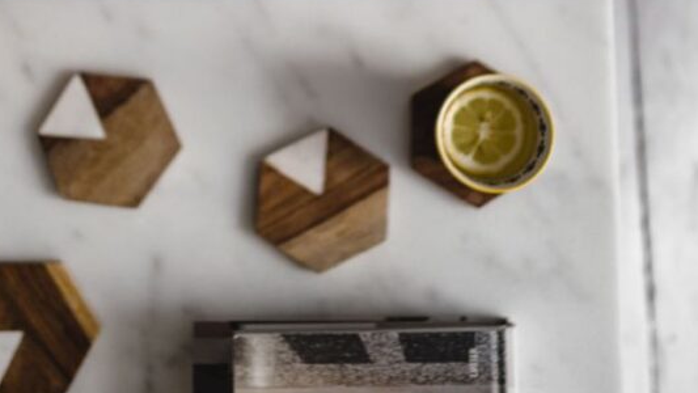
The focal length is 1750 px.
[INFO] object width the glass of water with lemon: 0.09 m
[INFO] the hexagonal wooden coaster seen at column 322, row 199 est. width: 0.10 m
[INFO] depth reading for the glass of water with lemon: 1.31 m
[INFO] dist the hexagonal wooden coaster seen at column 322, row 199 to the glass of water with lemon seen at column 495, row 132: 0.14 m
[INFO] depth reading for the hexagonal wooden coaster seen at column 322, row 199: 1.33 m
